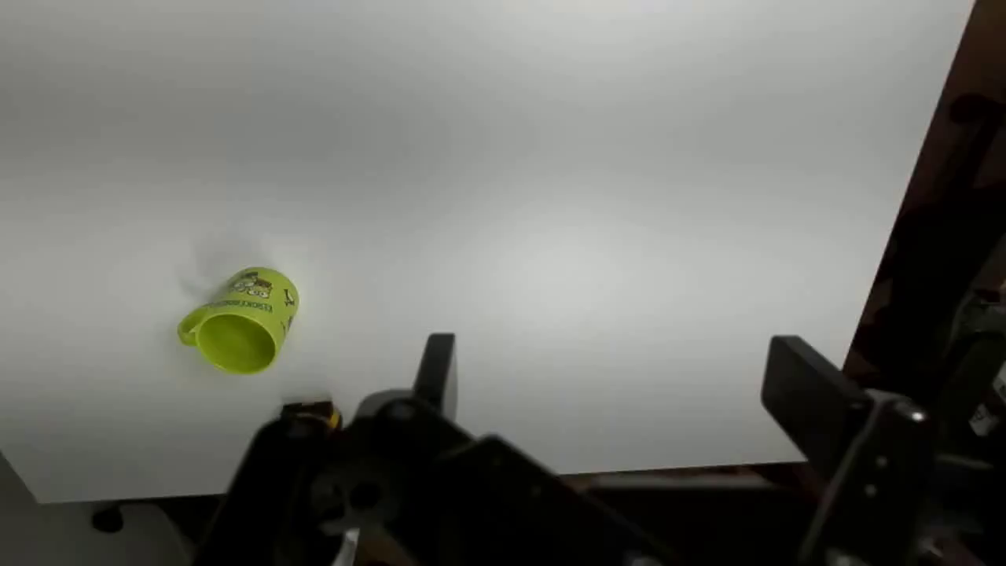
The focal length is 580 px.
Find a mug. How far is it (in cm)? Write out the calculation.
Location: (271, 302)
Edges: (210, 363), (278, 271)
Size in the image = √((278 - 210)² + (363 - 271)²) = 114 px
Physical size ≈ 12.5 cm
Depth = focal length · physical size / size in the image = 580 · 12.5 / 114 = 63.6 cm
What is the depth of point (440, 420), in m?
0.114
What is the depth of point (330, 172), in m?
0.624
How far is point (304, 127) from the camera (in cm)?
59.7
